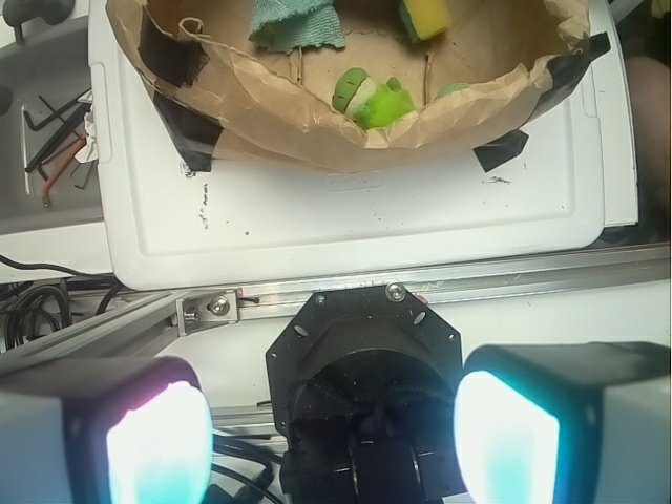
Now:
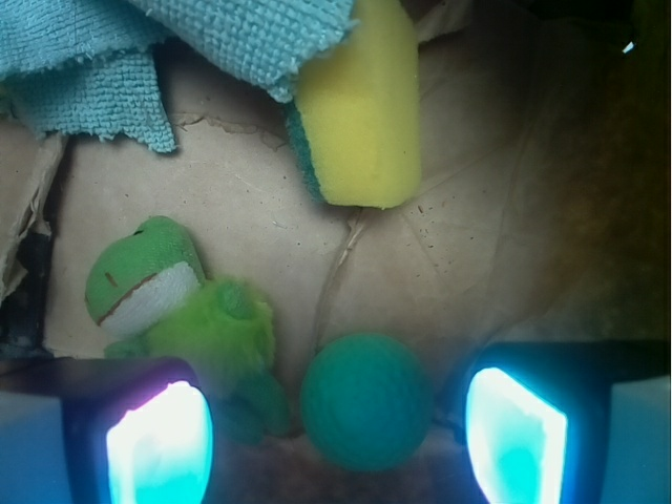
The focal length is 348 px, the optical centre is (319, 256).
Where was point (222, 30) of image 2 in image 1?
out of view
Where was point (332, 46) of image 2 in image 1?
out of view
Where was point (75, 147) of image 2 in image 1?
[302, 56]
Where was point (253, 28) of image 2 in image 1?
out of view
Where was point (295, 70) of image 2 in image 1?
out of view
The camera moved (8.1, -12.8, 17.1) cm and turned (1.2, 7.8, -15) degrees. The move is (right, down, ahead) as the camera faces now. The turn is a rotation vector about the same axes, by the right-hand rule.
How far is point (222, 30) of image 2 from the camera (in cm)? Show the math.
Match in image 1: out of view, so can't triangulate
Depth ≈ 7.4 cm
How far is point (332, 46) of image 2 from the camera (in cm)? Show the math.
Match in image 1: out of view, so can't triangulate
Depth ≈ 7.4 cm
